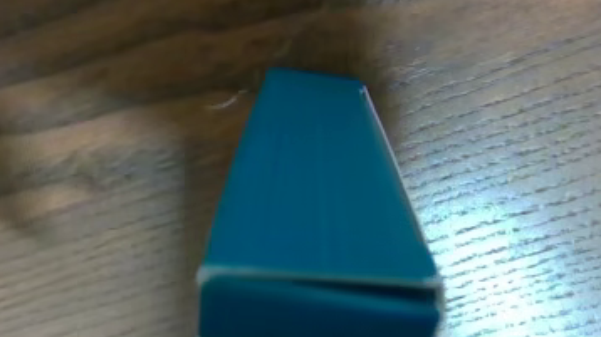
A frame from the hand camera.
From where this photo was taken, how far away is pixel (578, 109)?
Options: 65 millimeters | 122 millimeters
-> 122 millimeters
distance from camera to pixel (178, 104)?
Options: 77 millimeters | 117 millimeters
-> 117 millimeters
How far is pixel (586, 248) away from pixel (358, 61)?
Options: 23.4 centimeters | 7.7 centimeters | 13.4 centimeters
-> 7.7 centimeters
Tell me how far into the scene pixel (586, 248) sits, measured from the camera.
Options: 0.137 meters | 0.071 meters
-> 0.137 meters
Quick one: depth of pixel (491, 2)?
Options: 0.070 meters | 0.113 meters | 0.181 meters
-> 0.113 meters
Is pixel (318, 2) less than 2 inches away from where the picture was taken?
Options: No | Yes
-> No
